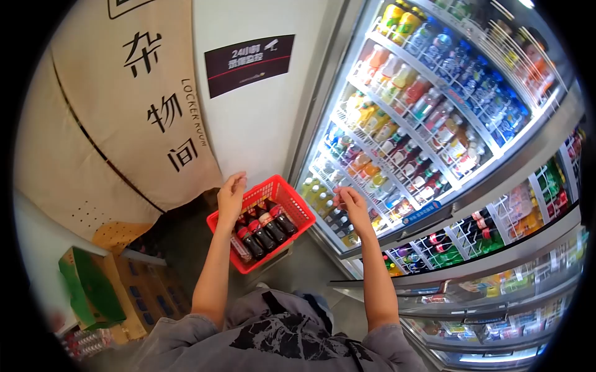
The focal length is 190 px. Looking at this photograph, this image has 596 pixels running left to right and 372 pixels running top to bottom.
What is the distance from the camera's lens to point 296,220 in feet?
3.16

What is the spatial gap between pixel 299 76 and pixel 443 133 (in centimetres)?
61.9

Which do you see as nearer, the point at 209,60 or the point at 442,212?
the point at 209,60

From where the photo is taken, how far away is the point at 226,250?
1.287ft

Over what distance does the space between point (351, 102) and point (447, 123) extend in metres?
0.50

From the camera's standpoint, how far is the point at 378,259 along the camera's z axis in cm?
41.3

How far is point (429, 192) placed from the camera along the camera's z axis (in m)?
0.76

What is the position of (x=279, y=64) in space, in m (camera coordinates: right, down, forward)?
(-0.081, -0.398, 0.557)

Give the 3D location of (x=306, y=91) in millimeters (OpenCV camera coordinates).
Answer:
(11, -386, 750)

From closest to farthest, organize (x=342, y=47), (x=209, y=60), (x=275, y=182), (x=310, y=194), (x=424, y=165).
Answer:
(x=209, y=60) → (x=342, y=47) → (x=424, y=165) → (x=275, y=182) → (x=310, y=194)

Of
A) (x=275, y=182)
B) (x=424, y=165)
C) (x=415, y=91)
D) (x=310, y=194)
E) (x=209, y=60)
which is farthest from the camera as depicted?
(x=310, y=194)

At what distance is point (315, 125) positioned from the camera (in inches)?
33.58

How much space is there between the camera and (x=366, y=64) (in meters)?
0.69

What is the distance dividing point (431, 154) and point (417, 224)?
29.1 cm

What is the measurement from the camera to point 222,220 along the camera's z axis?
0.41m

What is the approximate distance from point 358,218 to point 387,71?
0.63 m

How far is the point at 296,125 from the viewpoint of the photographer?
92.9 cm

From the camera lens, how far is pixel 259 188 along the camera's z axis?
2.795 ft

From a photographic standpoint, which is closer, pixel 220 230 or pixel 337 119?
pixel 220 230

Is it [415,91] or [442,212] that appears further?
[415,91]

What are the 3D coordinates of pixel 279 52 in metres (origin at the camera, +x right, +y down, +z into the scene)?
(-0.077, -0.417, 0.511)

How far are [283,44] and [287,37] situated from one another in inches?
1.07

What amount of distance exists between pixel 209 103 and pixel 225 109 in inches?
2.74
